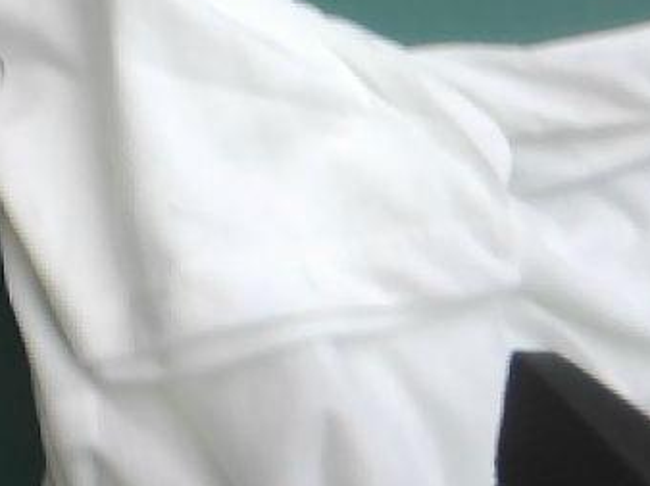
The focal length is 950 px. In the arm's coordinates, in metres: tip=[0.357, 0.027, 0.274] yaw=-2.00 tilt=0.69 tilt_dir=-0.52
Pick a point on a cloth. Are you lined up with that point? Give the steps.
Cloth: at (287, 225)
Going straight down, the gripper lands at: (171, 457)
Gap right in the picture ≈ 0.039 m
Gap up in the picture ≈ 0.071 m
Picture right, in the arm's axes = (cos(yaw), sin(yaw)) = (cos(-2.00), sin(-2.00)) = (-0.416, -0.909)
Picture up, in the arm's axes = (-sin(yaw), cos(yaw)) = (0.909, -0.416)
Move = gap right * picture right + gap up * picture up = 0.039 * (-0.416, -0.909) + 0.071 * (0.909, -0.416) = (0.048, -0.065) m
New position = tip + move = (0.357, 0.027) + (0.048, -0.065) = (0.405, -0.038) m
Distance to move = sqrt(0.048^2 + (-0.065)^2) = 0.081 m
Lined up (within 0.02 m)? 0.081 >= 0.02, so no
